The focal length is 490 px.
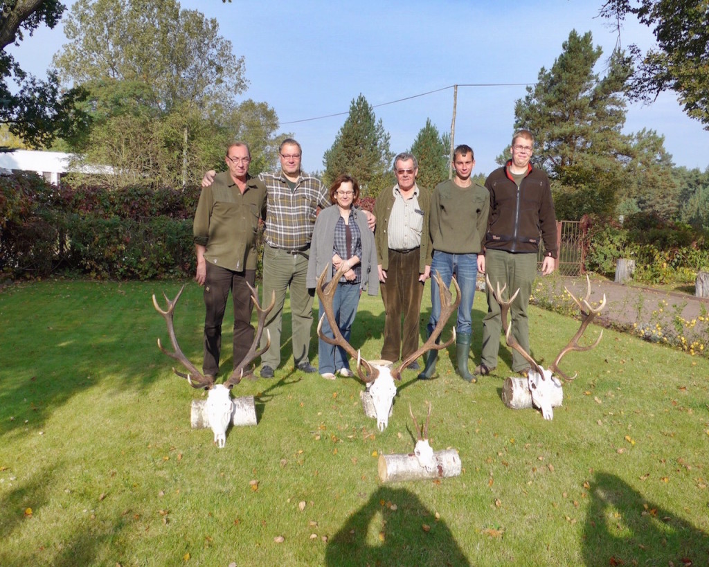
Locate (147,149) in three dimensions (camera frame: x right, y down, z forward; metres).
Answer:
(-11.31, -7.33, 26.69)

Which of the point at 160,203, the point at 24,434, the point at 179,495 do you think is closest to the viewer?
the point at 179,495

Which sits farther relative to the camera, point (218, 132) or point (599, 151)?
point (218, 132)

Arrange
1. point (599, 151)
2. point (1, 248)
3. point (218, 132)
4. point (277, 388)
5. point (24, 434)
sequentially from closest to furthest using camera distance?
point (24, 434), point (277, 388), point (1, 248), point (599, 151), point (218, 132)

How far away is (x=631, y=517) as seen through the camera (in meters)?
3.46

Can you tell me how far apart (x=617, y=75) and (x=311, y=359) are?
47.2 feet

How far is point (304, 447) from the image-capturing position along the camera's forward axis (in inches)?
171

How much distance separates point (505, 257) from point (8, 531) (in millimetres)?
5014

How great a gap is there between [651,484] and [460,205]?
3.16 metres

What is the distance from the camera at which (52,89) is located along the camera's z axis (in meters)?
14.5

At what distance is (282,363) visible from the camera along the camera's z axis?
21.1 ft

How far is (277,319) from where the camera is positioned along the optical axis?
5836mm

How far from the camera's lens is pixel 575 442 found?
4.55 metres

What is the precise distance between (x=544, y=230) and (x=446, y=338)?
254 centimetres

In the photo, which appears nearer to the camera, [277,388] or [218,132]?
[277,388]

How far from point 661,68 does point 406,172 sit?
39.5ft

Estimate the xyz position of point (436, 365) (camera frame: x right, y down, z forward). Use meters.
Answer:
(1.08, 1.08, 6.43)

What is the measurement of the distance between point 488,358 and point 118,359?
482cm

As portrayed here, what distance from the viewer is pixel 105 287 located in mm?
11797

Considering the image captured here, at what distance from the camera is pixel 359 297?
5652 millimetres

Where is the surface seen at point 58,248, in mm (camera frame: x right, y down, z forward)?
(-7667, -915, 12672)

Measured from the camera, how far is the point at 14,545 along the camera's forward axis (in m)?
3.00

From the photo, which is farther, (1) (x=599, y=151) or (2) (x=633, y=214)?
(1) (x=599, y=151)
